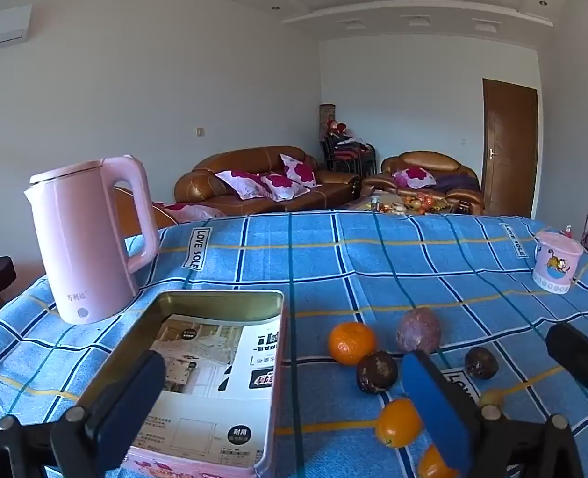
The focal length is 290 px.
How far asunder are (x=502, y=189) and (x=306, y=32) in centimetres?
379.9

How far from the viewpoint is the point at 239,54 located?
282.7cm

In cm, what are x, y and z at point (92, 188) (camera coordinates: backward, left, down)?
(-30.0, 25.8, -7.3)

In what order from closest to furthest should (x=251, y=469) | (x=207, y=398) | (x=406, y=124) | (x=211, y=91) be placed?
(x=251, y=469)
(x=207, y=398)
(x=211, y=91)
(x=406, y=124)

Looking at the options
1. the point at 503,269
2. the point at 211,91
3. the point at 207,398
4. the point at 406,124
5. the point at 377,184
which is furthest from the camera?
the point at 406,124

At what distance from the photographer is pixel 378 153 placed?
165.25 inches

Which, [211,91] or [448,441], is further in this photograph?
[211,91]

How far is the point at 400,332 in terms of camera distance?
249mm

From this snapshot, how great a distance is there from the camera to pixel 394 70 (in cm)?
367.8

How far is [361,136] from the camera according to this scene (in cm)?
424.8

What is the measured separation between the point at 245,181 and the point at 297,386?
7.499 ft

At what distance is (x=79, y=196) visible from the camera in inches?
11.25

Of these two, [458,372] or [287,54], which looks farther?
[287,54]

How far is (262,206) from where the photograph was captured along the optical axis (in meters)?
2.23

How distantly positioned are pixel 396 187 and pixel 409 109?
1.54 metres

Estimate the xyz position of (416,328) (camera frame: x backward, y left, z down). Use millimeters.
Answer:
(-238, -115, 80)

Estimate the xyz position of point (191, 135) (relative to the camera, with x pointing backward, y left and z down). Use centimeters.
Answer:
(-256.8, 98.7, -104.2)

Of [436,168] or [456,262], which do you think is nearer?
[456,262]

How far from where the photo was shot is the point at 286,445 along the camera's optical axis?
0.17 meters

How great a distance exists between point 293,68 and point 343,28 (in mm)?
1081

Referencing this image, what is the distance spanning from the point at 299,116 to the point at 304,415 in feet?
13.85

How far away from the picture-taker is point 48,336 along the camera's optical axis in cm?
26.4

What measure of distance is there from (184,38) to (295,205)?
6.820 feet
